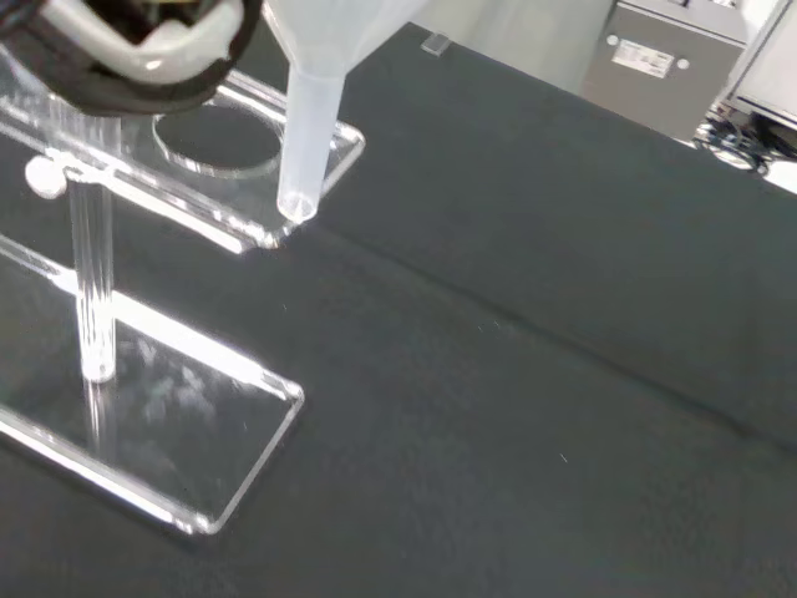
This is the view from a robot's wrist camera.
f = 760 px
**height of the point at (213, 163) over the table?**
18.5 cm.

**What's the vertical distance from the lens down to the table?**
35.6 cm.

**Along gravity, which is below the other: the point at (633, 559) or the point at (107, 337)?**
The point at (633, 559).

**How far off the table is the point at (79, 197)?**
13.0 cm.

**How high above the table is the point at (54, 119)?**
18.4 cm.

